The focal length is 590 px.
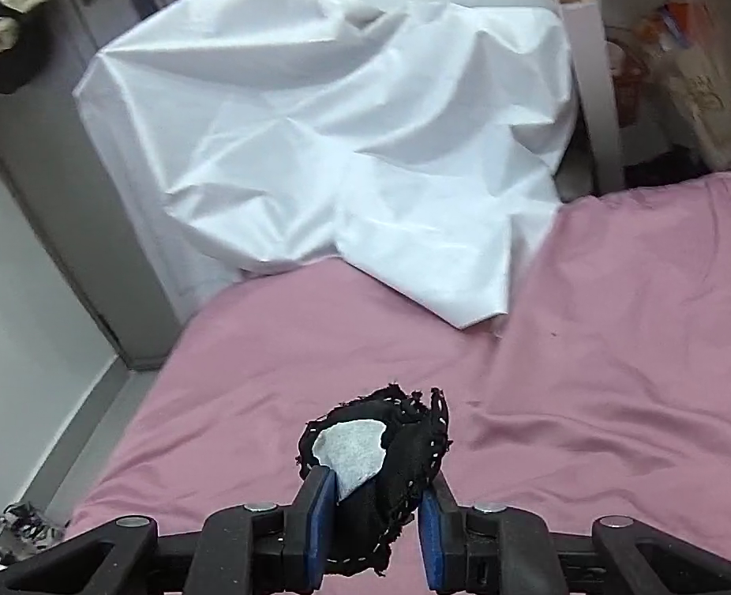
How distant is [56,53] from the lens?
3.666 feet

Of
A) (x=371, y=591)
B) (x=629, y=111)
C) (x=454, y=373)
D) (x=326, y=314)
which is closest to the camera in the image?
(x=371, y=591)

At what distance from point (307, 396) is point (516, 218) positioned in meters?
0.240

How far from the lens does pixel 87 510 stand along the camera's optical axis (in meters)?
0.463

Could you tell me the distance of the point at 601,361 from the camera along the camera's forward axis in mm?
374

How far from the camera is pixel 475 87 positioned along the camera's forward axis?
641mm

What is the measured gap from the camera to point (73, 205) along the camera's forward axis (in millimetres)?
1372

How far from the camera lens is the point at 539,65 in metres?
0.601

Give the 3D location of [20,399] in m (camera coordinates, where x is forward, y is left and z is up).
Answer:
(1.316, 0.886, -0.246)

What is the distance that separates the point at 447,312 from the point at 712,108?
0.578 m

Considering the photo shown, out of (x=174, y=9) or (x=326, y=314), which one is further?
(x=174, y=9)

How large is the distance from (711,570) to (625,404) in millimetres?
283

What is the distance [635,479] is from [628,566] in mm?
251

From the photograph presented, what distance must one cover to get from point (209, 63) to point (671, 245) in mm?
625

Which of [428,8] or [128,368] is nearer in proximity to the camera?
[428,8]

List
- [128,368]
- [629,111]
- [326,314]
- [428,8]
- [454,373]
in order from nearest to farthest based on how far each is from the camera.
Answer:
[454,373] → [326,314] → [629,111] → [428,8] → [128,368]

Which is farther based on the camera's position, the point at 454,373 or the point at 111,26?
the point at 111,26

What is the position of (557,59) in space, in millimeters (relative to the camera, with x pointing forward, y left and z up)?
(597, -211, 267)

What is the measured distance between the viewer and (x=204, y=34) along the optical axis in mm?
762

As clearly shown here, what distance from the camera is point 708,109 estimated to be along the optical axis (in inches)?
28.50

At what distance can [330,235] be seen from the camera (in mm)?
653

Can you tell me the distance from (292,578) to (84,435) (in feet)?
5.256

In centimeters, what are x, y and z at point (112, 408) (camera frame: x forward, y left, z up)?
(156.0, 72.5, -30.8)
